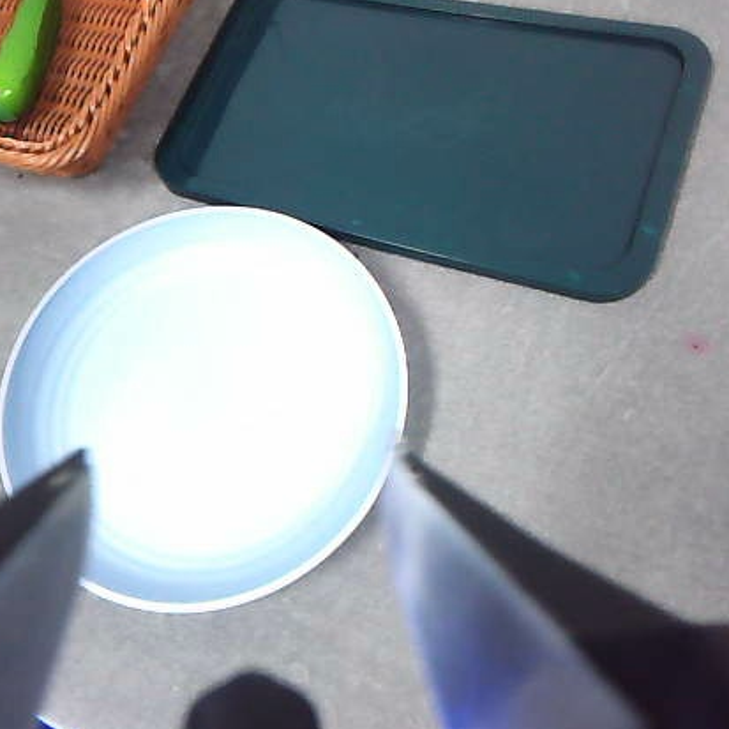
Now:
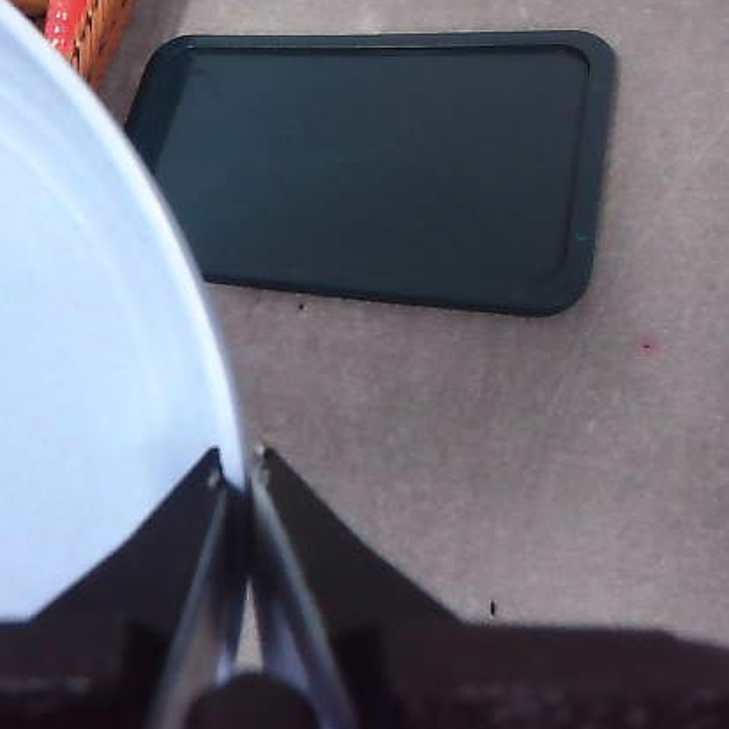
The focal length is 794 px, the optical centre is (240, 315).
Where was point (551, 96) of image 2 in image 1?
[641, 88]
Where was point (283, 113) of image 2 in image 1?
[366, 66]
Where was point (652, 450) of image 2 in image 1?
[684, 447]
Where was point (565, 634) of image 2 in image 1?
on the gripper
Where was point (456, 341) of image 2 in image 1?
[506, 313]
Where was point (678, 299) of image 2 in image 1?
out of view
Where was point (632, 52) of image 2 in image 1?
out of view
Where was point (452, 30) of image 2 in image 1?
[550, 9]
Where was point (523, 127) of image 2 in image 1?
[607, 115]
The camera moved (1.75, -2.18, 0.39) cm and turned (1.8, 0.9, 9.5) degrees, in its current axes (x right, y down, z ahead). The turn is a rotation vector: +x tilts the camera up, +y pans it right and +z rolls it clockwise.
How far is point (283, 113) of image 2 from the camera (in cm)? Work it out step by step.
Match in image 1: (366, 66)
Lens distortion: small
Without the rotation = (366, 66) rotated by (-1.8, -0.9, -9.5) degrees = (312, 77)
Parallax in y = 77 - 113 = -36 px
Pixels from centre = 77 - 315 = -238 px
Depth = (focal length · move down - pixels from centre · move ahead) / parallax = (794 · (-2.18) - (-238) · 0.39) / (-36) = (-1730.92 - (-92.82)) / (-36) = -1638.1 / (-36) = 45.5 cm
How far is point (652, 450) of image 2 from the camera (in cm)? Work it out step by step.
Match in image 1: (684, 447)
Lens distortion: small
Without the rotation = (684, 447) rotated by (-1.8, -0.9, -9.5) degrees = (687, 397)
Parallax in y = 397 - 450 = -53 px
Pixels from centre = 397 - 315 = 82 px
Depth = (focal length · move down - pixels from centre · move ahead) / parallax = (794 · (-2.18) - 82 · 0.39) / (-53) = (-1730.92 - 31.98) / (-53) = -1762.9 / (-53) = 33.3 cm
